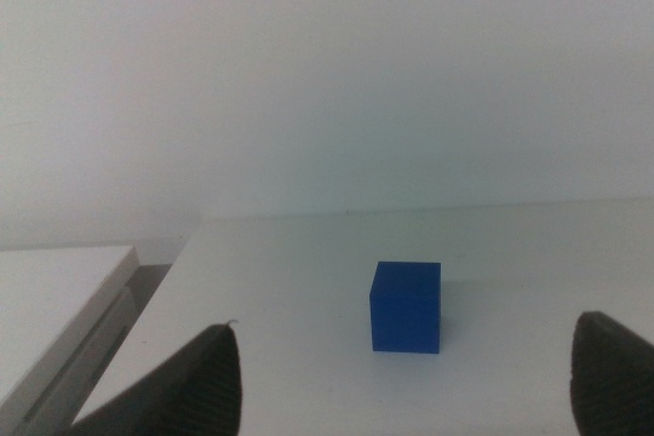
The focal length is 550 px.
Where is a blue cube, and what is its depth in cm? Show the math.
Position in the image: (405, 297)
Edge pixels: (405, 262), (405, 351)
Size in the image = 351 - 262 = 89 px
True size ~ 6.8 cm
Distance = focal length * true size / size in the image = 550 * 6.8 / 89 = 42.0 cm
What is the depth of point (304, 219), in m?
0.630
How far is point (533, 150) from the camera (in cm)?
61.2
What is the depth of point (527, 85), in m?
0.579
